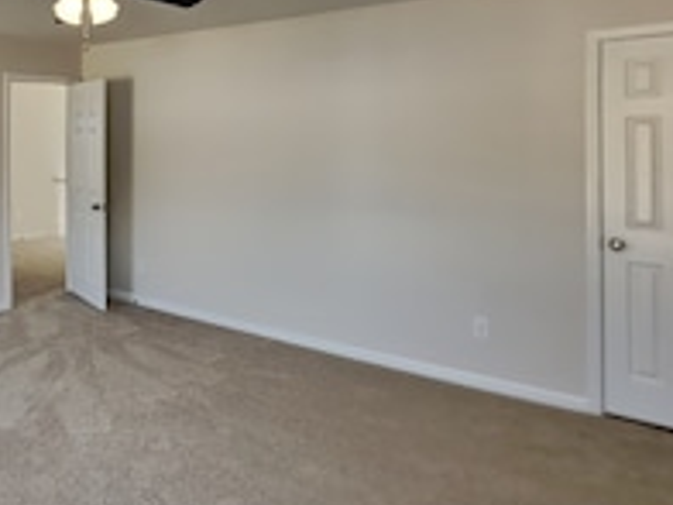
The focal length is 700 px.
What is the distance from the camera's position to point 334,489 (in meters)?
3.12

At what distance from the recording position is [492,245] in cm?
451

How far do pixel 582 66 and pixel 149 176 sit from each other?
123 inches

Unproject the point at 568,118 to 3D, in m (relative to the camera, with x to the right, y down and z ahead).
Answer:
(1.08, -0.74, 4.27)

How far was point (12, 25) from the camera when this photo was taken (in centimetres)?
449

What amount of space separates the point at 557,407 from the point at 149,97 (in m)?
3.48

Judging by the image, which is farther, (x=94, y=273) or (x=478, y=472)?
(x=94, y=273)

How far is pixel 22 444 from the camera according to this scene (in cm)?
310

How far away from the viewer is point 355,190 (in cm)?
484

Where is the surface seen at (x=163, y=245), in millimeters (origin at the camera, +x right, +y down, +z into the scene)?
(-1488, -66, 5668)

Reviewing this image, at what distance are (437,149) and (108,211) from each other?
9.01 feet

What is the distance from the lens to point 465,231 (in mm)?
4558

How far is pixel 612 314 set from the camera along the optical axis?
4.30m

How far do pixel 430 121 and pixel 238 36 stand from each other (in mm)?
1548

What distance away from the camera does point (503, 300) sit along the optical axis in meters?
4.52

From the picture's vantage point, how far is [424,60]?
4.53 m

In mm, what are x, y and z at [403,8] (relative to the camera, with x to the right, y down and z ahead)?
(308, -1509, 4527)

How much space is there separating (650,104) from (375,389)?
6.60ft

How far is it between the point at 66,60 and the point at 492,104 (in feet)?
11.0

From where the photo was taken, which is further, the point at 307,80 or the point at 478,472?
the point at 307,80
